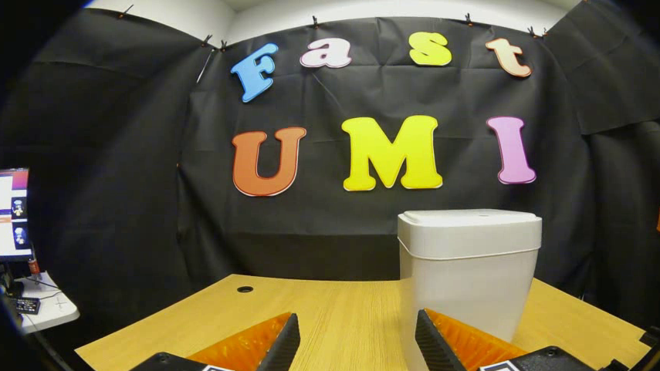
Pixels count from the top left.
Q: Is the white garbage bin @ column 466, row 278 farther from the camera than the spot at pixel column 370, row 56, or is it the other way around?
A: The spot at pixel column 370, row 56.
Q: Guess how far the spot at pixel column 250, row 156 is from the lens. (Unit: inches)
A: 36.2 inches.
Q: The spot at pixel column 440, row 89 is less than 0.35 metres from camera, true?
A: No.
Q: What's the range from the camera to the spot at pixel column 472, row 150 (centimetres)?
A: 77.6 centimetres.
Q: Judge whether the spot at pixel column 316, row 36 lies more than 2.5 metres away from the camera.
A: No.
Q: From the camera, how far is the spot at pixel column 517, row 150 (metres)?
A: 0.713 metres.
